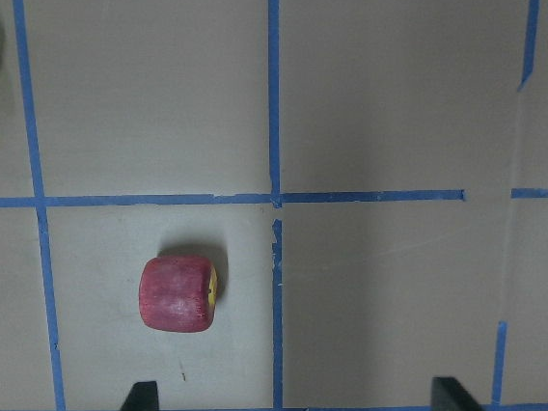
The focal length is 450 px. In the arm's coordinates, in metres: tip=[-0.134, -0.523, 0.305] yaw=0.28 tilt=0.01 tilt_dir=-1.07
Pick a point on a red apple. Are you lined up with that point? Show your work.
Red apple: pixel (178, 284)
Going straight down, the gripper lands at: (270, 246)
Error right in the picture ≈ -0.086 m
Error up in the picture ≈ -0.023 m
Picture right, in the arm's axes = (cos(yaw), sin(yaw)) = (cos(0.28), sin(0.28)) = (0.961, 0.276)
Picture up, in the arm's axes = (-sin(yaw), cos(yaw)) = (-0.276, 0.961)
Move = error right × picture right + error up × picture up = -0.086 × (0.961, 0.276) + (-0.023) × (-0.276, 0.961) = (-0.076, -0.046) m
New position = tip + move = (-0.134, -0.523) + (-0.076, -0.046) = (-0.210, -0.569) m
Distance to move = √((-0.076)² + (-0.046)²) = 0.089 m
Lined up (within 0.02 m)? 0.089 ≥ 0.02, so no
